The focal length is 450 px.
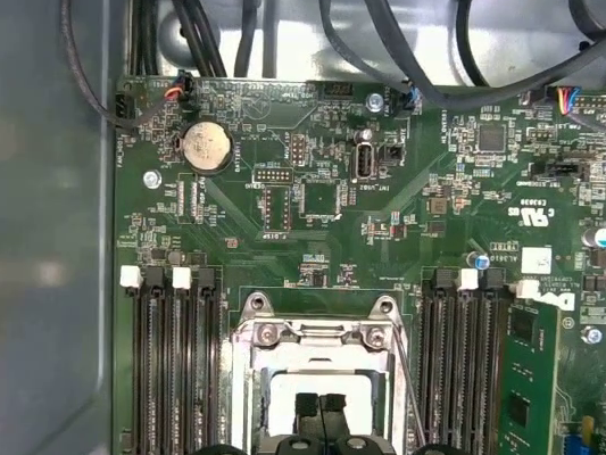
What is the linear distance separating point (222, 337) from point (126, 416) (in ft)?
0.180

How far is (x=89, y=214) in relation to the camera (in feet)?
0.574

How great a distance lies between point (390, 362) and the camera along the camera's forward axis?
19.4 centimetres

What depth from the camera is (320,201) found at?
0.195m

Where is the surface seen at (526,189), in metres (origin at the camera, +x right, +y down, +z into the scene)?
(0.098, -0.017, 0.198)

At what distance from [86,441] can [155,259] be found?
77 millimetres

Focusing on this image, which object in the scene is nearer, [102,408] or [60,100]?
[60,100]

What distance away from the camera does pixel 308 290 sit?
19.5 cm

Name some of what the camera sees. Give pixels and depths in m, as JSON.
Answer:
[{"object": "cover", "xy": [315, 341], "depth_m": 0.190}, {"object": "motherboard", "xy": [320, 199], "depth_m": 0.195}]

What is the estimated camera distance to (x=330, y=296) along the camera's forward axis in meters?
0.196

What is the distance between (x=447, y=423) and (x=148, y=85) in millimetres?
196

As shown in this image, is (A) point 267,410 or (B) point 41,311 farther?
(A) point 267,410

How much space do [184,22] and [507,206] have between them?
164 millimetres

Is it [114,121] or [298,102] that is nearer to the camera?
[114,121]

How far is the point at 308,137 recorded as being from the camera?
0.195 meters

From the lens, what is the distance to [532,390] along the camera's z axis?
17.4 centimetres

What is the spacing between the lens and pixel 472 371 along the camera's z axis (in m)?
0.195

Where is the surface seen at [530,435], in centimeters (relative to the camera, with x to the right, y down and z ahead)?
(8.9, 8.1, 17.4)
